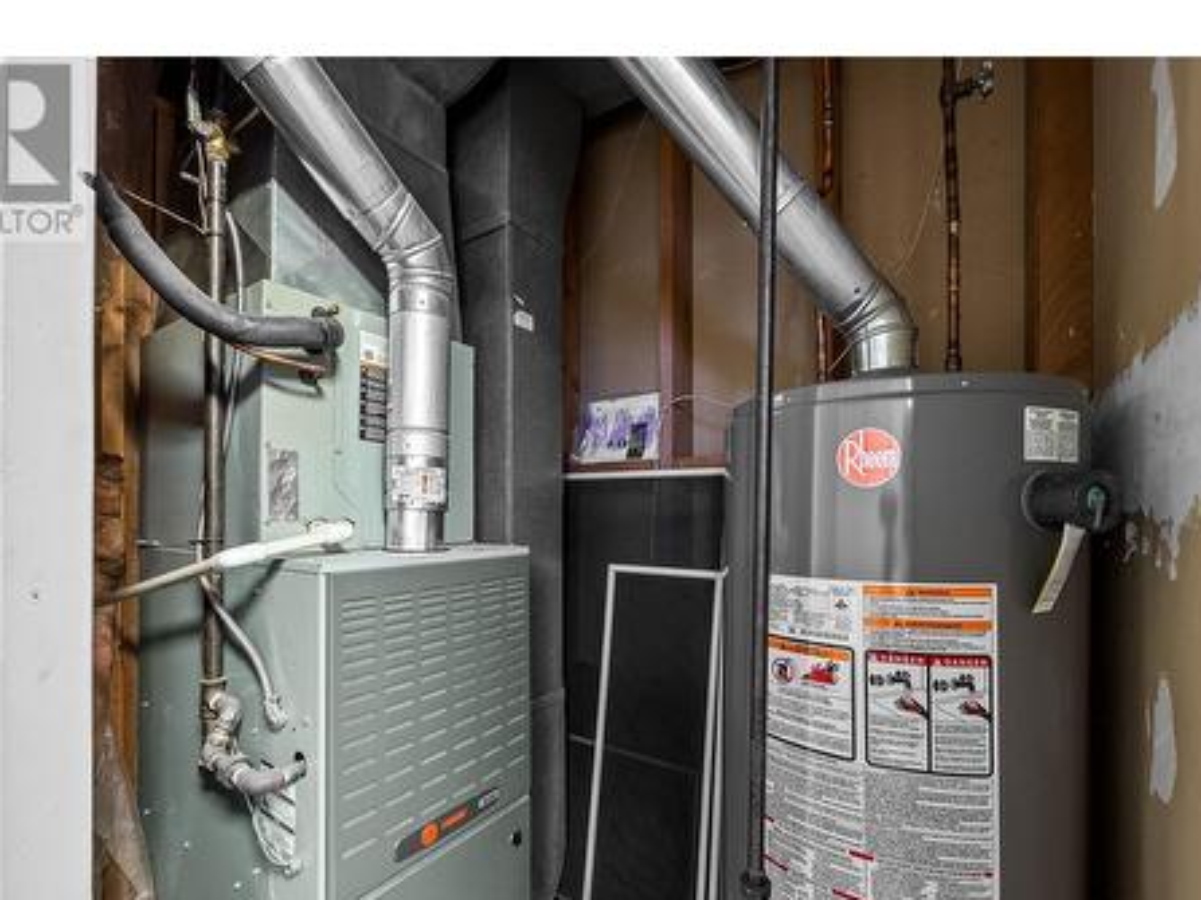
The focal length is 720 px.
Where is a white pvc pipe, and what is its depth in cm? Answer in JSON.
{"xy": [243, 557], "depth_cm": 98.5}
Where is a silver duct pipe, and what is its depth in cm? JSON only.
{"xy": [404, 283], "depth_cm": 119.7}
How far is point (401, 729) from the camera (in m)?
1.036
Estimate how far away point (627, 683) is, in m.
1.582
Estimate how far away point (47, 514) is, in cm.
59.0
